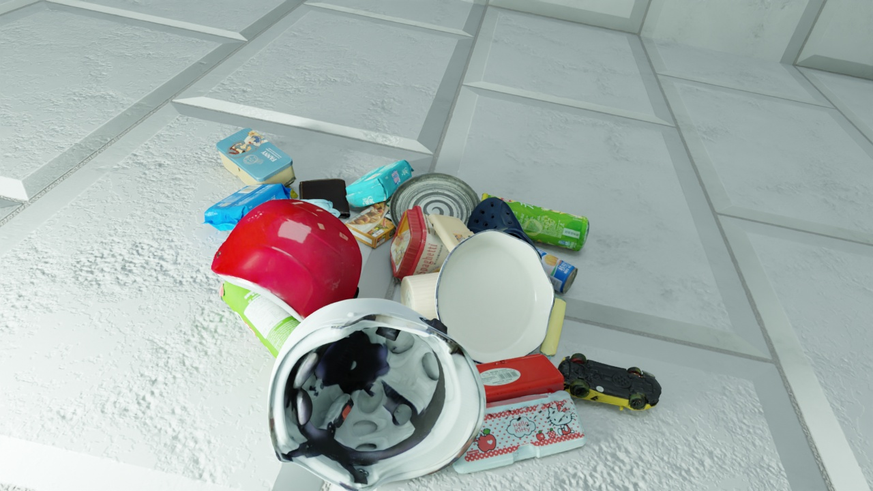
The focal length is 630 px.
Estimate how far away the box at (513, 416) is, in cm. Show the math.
Edge pixels: (453, 464), (584, 437)
Actual size ~ 18.5 cm
Size in the image = sqrt((584 - 453)**2 + (464 - 437)**2) = 134 px
Depth = focal length * actual size / size in the image = 630 * 18.5 / 134 = 87.0 cm
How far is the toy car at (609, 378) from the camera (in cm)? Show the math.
Edge pixels: (557, 369), (660, 394)
Actual size ~ 15.8 cm
Size in the image = sqrt((660 - 557)**2 + (394 - 369)**2) = 106 px
Depth = focal length * actual size / size in the image = 630 * 15.8 / 106 = 93.9 cm
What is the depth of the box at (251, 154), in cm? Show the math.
Edge pixels: (225, 138), (288, 186)
Actual size ~ 16.0 cm
Size in the image = sqrt((288 - 225)**2 + (186 - 138)**2) = 79 px
Depth = focal length * actual size / size in the image = 630 * 16.0 / 79 = 127.6 cm
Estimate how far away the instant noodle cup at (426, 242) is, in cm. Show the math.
Edge pixels: (394, 235), (472, 234)
Actual size ~ 13.7 cm
Size in the image = sqrt((472 - 394)**2 + (235 - 234)**2) = 78 px
Depth = focal length * actual size / size in the image = 630 * 13.7 / 78 = 110.7 cm
